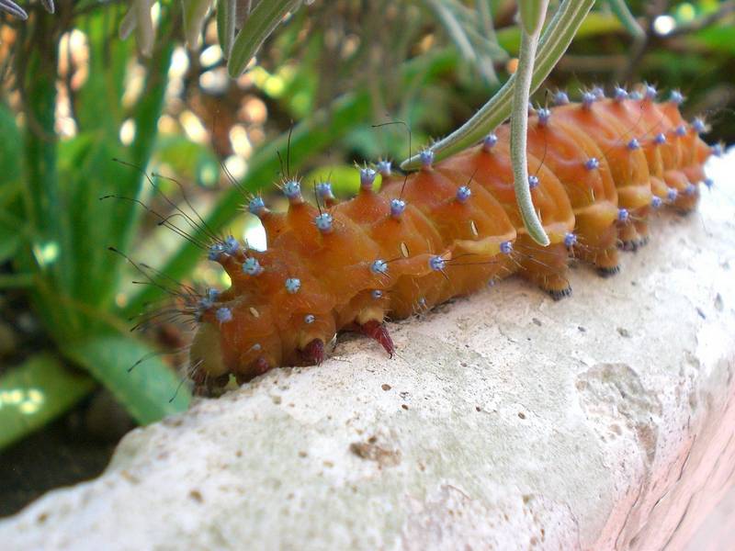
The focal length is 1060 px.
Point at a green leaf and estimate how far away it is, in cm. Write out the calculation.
Location: (299, 153)
Endpoints: (126, 310), (448, 49)
Size in pixels = √((448 - 126)² + (310 - 49)²) = 414 px
Actual size ≈ 7.5 cm
Distance from the camera = focal length · actual size / size in pixels = 1060 · 7.5 / 414 = 19.2 cm
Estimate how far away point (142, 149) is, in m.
0.173
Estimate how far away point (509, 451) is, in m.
0.112
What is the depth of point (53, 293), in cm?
17.0
